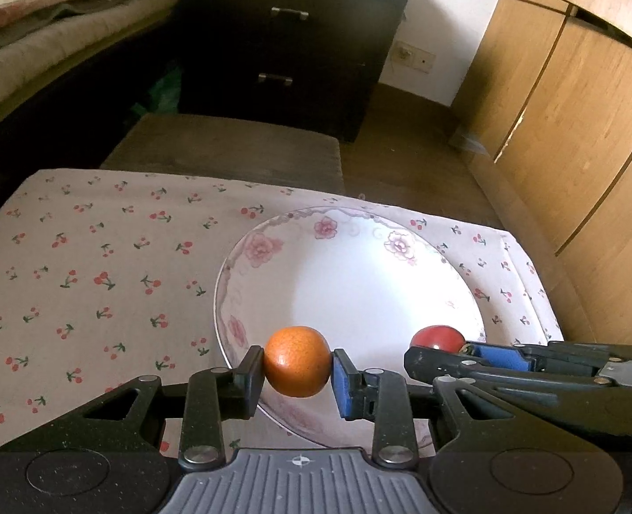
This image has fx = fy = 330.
Pick the nearer of the spot at pixel 451,350 and the spot at pixel 226,467.
the spot at pixel 226,467
hey which is further back, the spot at pixel 70,177 or the spot at pixel 409,136
the spot at pixel 409,136
Distance of the flowered white plate seen at 346,256 from the lens? I need it in metres. Round it.
0.27 m
Point to the cherry-print cloth, then give the depth in metres.
81,269, 0.21 m
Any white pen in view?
no
